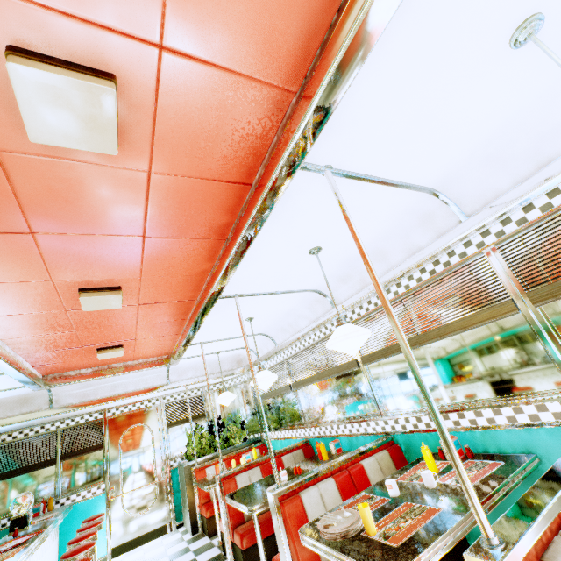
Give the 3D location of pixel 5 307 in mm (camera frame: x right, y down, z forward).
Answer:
(-2476, 241, 2527)

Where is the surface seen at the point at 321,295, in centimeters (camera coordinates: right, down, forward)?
(60, 23, 412)

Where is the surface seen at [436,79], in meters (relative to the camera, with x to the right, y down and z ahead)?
(0.83, -1.07, 1.49)

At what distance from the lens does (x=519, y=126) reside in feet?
6.48

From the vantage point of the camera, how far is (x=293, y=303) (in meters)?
4.39

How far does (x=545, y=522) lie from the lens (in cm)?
119

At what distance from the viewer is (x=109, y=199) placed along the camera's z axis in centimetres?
177

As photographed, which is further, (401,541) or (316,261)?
(316,261)

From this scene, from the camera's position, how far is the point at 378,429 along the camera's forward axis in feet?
11.7

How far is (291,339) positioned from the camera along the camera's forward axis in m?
5.07

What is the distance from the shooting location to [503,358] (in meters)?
2.41

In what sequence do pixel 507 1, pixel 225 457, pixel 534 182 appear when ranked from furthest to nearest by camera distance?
pixel 225 457 > pixel 534 182 > pixel 507 1

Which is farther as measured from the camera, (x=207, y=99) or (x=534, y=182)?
(x=534, y=182)

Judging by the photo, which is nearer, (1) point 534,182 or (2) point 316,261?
(1) point 534,182

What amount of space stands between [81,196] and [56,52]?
805mm

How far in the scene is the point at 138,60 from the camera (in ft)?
3.81

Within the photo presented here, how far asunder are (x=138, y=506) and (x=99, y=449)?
1423 millimetres

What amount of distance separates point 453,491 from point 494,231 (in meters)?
2.05

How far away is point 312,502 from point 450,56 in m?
3.44

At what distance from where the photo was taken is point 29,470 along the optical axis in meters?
5.36

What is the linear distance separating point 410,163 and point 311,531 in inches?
110

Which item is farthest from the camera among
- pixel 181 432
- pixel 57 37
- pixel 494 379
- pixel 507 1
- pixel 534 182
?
pixel 181 432

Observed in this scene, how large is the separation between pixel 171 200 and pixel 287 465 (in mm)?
4477
